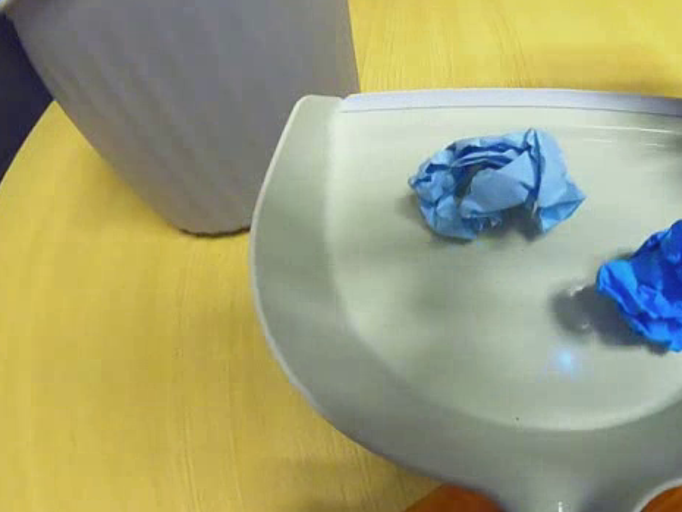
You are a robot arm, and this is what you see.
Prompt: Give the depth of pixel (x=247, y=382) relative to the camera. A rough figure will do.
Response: 234 mm

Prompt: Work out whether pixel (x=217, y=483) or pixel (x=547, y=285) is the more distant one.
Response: Pixel (x=217, y=483)

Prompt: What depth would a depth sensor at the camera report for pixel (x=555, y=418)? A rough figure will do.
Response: 133 mm

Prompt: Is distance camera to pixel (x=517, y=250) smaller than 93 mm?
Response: No

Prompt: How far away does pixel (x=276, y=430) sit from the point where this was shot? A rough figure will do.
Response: 215 mm

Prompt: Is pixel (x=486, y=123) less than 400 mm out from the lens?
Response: Yes

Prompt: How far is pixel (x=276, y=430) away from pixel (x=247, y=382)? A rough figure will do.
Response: 33 mm

